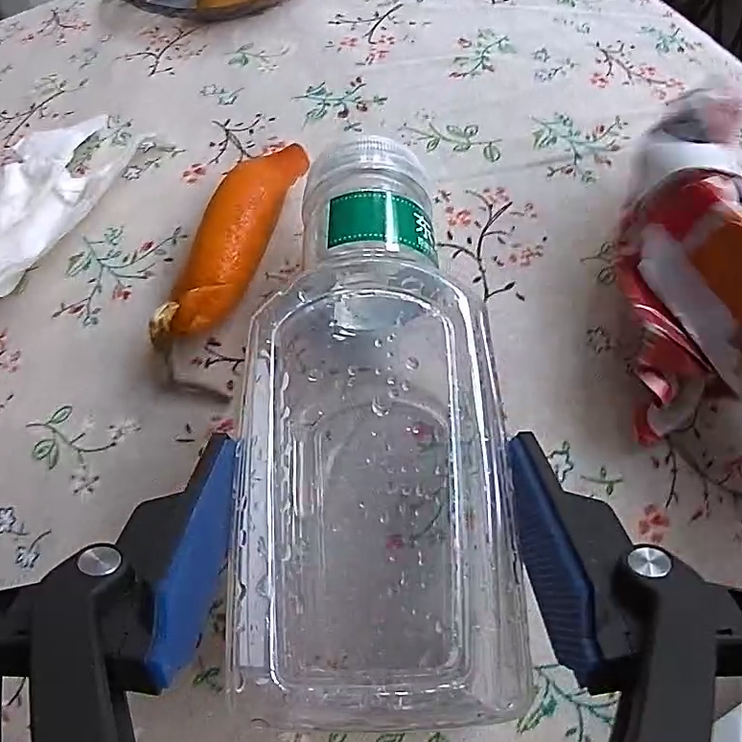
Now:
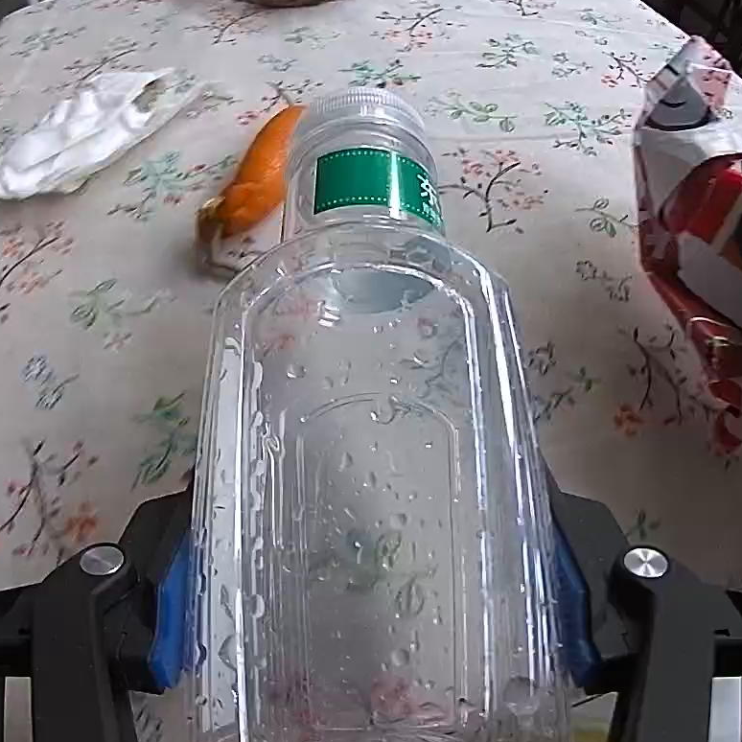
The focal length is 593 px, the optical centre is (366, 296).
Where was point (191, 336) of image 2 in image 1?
[163, 467]
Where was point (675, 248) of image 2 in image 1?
moved
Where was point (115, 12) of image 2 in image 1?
[41, 45]
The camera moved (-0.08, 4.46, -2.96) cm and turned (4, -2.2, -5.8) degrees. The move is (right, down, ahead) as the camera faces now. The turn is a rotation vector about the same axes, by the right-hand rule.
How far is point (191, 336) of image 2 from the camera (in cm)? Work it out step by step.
In image 1: (163, 467)
Lens distortion: too large to triangulate
Depth by eye: about 19.0 cm
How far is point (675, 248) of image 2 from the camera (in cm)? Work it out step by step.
In image 1: it moved, so can't triangulate
Depth by eye: about 15.5 cm
